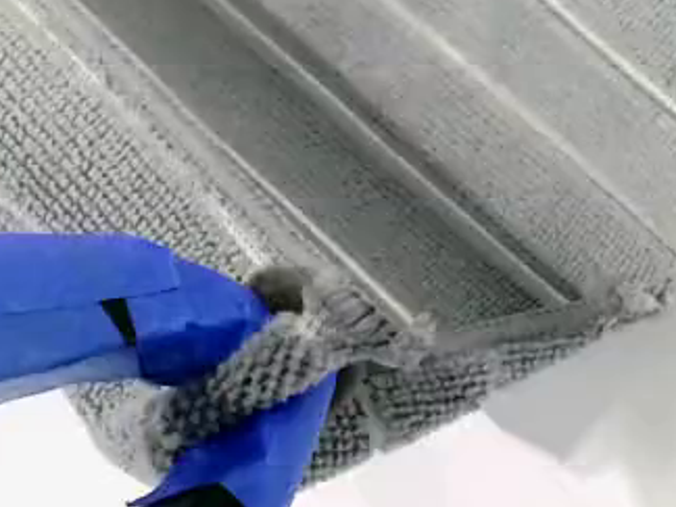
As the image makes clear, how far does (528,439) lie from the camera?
0.210m

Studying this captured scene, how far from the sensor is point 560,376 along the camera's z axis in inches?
8.08

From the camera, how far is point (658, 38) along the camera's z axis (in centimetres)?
17.7

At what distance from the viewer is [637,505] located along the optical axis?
20.3cm

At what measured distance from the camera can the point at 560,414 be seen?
0.677ft

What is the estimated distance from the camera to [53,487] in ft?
0.940
